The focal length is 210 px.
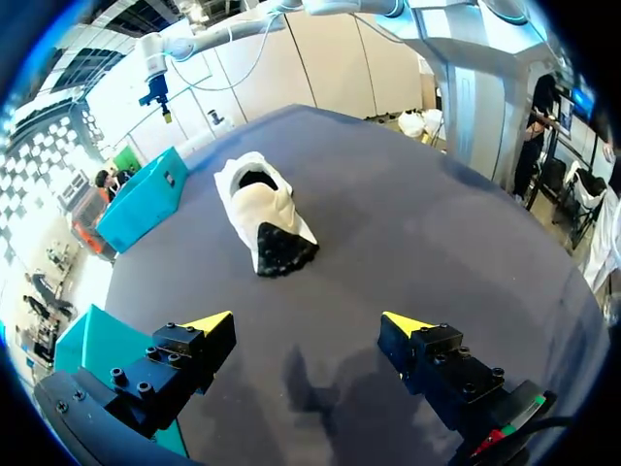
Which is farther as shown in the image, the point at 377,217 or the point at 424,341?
the point at 377,217

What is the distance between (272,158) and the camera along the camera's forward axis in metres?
0.528

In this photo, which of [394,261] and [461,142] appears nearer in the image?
[394,261]

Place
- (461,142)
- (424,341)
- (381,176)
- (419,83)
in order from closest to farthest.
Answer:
(424,341)
(381,176)
(461,142)
(419,83)

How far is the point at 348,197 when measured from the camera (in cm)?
33.5

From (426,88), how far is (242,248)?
10.383ft

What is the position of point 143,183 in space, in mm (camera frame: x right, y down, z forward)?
(-455, -150, 412)

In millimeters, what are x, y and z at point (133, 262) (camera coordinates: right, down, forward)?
(-499, 71, 422)

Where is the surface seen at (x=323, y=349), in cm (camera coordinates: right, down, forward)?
(1.5, 11.7, 19.1)

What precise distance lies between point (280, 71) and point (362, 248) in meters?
2.307

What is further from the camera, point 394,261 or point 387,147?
point 387,147

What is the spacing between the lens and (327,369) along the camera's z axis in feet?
0.578

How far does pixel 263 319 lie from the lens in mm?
232

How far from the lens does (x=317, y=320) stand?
8.48 inches

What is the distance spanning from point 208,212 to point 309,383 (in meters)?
0.418

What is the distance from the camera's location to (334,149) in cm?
46.6

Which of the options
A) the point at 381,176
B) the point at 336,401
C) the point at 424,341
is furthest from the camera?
the point at 381,176

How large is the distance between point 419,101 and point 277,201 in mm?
3217

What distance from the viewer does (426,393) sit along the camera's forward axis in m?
0.050

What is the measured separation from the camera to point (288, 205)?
243mm

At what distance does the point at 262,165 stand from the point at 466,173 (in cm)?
37.0

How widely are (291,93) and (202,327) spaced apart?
8.017 feet

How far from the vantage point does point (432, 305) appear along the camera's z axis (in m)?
0.185
